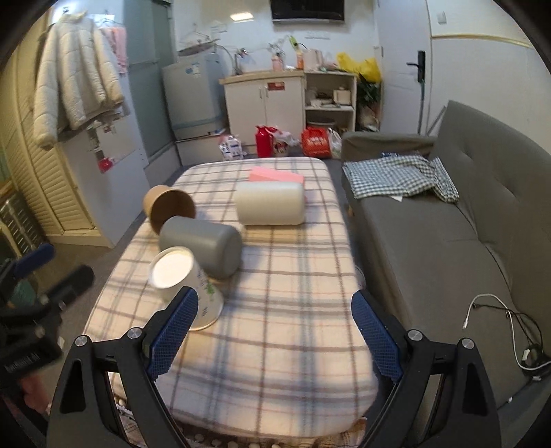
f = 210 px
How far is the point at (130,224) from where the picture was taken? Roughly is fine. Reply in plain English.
The point at (130,224) appears at a camera distance of 127cm.
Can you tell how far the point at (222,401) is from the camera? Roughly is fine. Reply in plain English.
The z-distance from the camera to the point at (222,401) is 15cm.
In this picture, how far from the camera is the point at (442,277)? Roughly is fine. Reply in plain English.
The range from the camera to the point at (442,277) is 44cm.
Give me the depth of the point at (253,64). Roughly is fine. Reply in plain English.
Seen from the camera, the point at (253,64) lies at a depth of 168cm.
